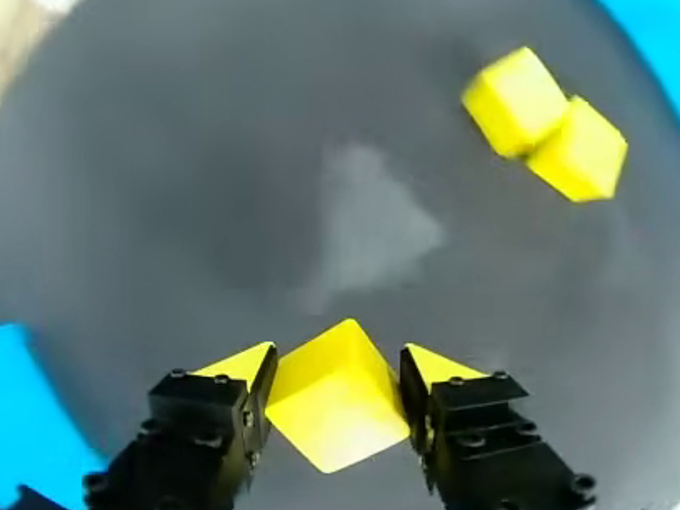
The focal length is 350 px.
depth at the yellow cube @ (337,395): 10 centimetres
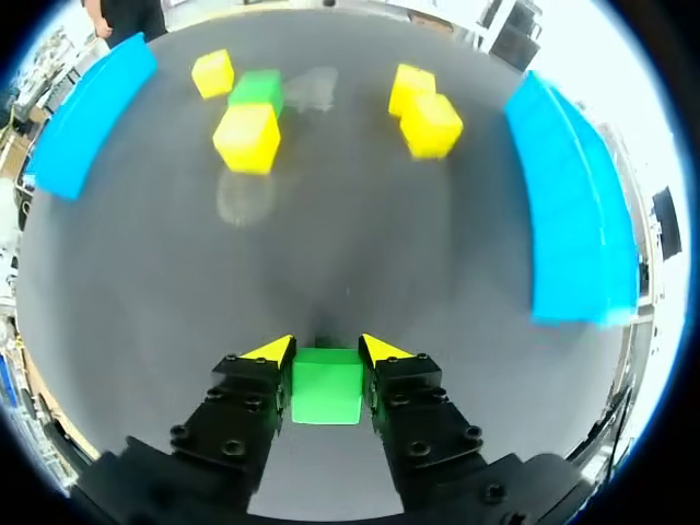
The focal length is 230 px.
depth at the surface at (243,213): 13 centimetres
